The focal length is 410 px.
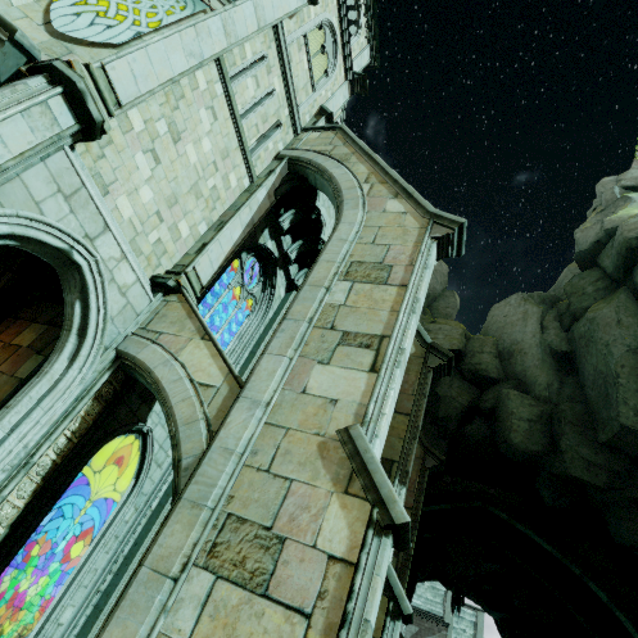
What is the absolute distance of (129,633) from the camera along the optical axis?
4221mm

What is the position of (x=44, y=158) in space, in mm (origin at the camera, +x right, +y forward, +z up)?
(-4218, 6092, 2454)

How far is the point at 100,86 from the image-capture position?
21.6ft

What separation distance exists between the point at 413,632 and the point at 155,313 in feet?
170

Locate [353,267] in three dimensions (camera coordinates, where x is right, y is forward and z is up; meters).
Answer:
(0.67, 8.39, 1.04)

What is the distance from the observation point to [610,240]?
16555 millimetres

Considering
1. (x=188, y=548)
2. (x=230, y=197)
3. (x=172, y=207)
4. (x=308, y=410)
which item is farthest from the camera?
(x=230, y=197)

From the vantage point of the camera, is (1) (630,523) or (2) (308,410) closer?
(2) (308,410)

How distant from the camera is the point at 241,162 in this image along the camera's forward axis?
11.7 metres

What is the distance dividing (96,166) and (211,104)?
13.1 ft

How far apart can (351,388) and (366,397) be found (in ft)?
0.93

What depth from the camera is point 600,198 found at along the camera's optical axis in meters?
20.6

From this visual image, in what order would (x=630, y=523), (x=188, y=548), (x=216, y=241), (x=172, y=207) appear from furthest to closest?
1. (x=630, y=523)
2. (x=216, y=241)
3. (x=172, y=207)
4. (x=188, y=548)

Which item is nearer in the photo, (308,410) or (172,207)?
(308,410)

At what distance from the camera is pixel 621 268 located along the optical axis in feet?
50.2

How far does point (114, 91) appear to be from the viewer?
6920 mm

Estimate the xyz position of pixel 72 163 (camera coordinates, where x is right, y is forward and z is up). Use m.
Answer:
(-4.05, 6.53, 2.54)

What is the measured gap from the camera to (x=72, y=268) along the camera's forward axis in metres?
6.98

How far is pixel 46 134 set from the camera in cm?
590

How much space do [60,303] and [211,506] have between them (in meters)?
9.27

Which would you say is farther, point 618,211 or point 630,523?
point 618,211

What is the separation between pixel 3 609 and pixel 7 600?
0.56 feet

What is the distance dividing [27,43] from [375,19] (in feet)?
70.5
